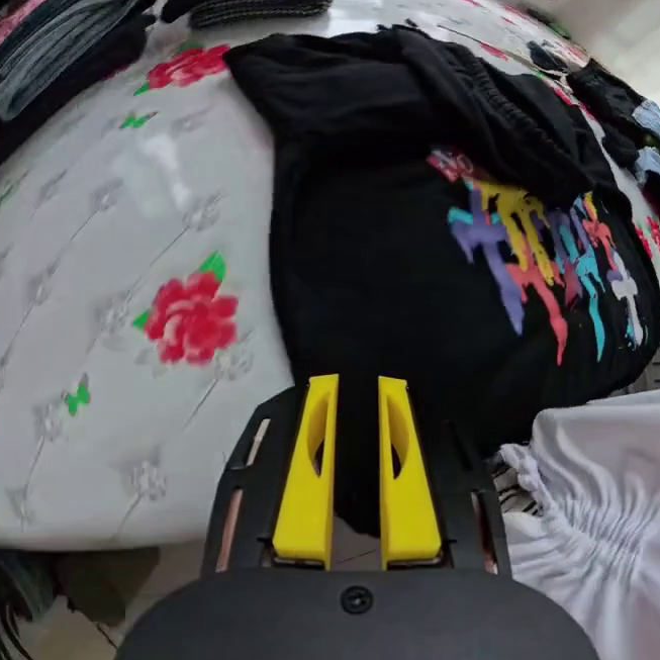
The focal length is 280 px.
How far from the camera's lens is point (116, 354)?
0.932 ft

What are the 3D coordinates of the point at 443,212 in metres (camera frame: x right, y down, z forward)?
(0.141, -0.157, 0.338)

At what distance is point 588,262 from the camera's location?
37.0 centimetres

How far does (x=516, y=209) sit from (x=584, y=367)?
0.268m

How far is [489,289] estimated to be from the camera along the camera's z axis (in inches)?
12.70

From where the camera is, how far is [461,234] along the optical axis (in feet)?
1.096

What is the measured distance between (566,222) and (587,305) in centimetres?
15.8

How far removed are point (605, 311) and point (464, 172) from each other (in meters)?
0.345

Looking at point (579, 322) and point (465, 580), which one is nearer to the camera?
point (465, 580)

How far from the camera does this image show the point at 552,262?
35.3cm

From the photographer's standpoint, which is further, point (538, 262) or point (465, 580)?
point (538, 262)

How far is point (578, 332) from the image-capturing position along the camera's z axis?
1.086 feet

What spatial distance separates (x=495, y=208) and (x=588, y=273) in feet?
0.712

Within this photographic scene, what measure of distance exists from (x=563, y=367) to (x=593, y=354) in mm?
93

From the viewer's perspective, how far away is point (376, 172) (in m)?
0.342

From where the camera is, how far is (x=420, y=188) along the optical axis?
343 millimetres

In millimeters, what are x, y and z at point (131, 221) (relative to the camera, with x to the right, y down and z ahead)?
(-260, -150, 318)

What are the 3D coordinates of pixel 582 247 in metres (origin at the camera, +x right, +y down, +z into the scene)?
(0.441, -0.173, 0.376)

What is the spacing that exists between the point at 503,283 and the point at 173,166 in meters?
0.474

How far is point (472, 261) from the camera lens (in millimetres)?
328
